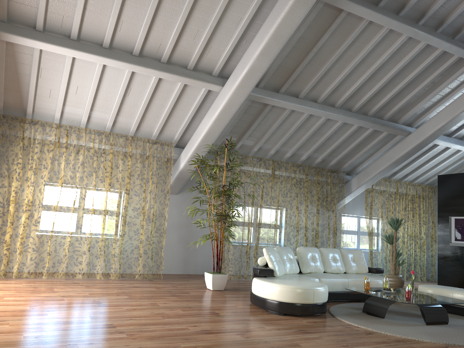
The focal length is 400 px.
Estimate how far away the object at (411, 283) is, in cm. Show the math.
Opposite edges: (412, 270), (412, 295)
True span ≈ 33.9 cm
Span in the image = 295 - 270 = 25 px
Depth = focal length · true span / span in the image = 400 · 33.9 / 25 = 542.4 cm
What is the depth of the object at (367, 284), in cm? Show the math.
Opposite edges: (366, 276), (366, 290)
True span ≈ 20.0 cm
Span in the image = 290 - 276 = 14 px
Depth = focal length · true span / span in the image = 400 · 20.0 / 14 = 571.4 cm
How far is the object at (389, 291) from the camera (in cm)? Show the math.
Opposite edges: (383, 291), (396, 290)
True span ≈ 17.7 cm
Span in the image = √((396 - 383)² + (291 - 290)²) = 13 px
Depth = focal length · true span / span in the image = 400 · 17.7 / 13 = 544.6 cm
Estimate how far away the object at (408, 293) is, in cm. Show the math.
Opposite edges: (408, 284), (408, 300)
True span ≈ 19.8 cm
Span in the image = 300 - 284 = 16 px
Depth = focal length · true span / span in the image = 400 · 19.8 / 16 = 495.0 cm
